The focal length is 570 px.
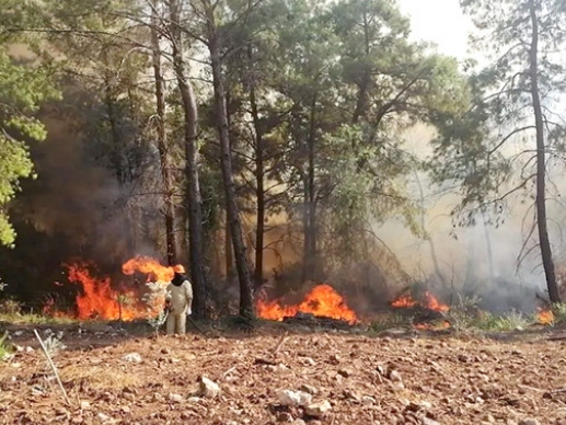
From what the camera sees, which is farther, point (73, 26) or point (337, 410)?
point (73, 26)

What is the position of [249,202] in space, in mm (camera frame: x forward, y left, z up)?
(21634, 1276, 391)

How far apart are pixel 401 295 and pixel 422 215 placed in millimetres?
2933

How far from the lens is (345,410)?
4.00 meters

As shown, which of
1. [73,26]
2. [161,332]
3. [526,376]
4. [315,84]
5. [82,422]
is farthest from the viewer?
[315,84]

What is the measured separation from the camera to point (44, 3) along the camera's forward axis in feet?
37.3

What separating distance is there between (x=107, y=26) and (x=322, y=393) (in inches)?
366

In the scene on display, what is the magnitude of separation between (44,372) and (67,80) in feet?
37.1

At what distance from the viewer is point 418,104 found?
64.6ft

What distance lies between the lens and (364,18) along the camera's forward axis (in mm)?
19864

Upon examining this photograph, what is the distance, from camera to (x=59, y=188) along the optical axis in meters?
21.2

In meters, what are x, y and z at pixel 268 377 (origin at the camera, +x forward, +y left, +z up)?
(4.88, 0.12, -1.40)

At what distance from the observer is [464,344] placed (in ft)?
24.9

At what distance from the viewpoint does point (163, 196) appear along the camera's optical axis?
12.8 m

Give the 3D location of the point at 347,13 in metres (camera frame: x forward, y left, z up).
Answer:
(19.59, -2.20, 6.77)

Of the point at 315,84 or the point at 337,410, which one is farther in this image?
the point at 315,84

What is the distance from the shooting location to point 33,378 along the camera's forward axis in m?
4.91

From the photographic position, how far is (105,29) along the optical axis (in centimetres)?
1149

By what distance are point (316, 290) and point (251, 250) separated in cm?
442

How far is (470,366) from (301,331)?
14.6ft

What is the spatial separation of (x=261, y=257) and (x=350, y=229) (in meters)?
3.57

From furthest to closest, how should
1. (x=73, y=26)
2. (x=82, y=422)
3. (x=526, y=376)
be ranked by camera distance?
(x=73, y=26), (x=526, y=376), (x=82, y=422)

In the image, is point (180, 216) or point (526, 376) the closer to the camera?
point (526, 376)
